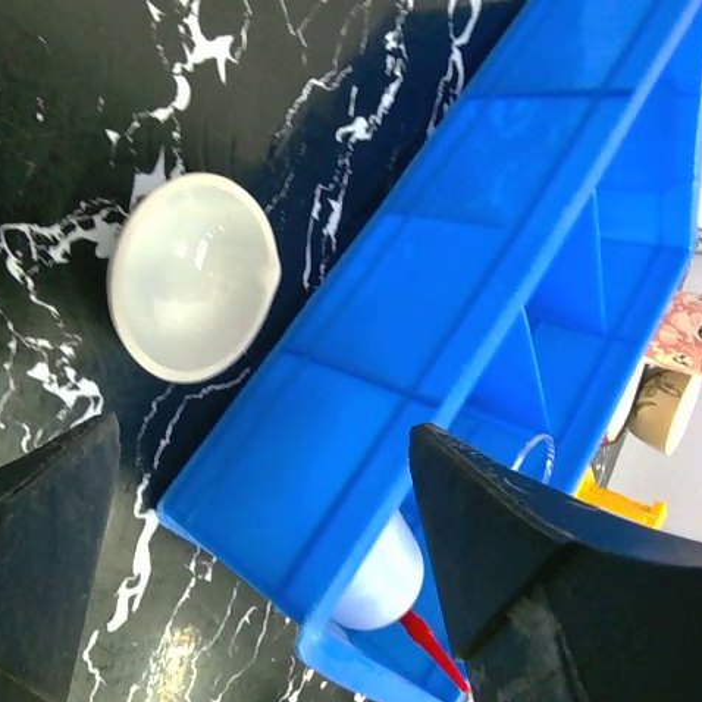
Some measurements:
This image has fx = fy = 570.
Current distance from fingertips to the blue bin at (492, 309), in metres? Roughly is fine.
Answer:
0.10
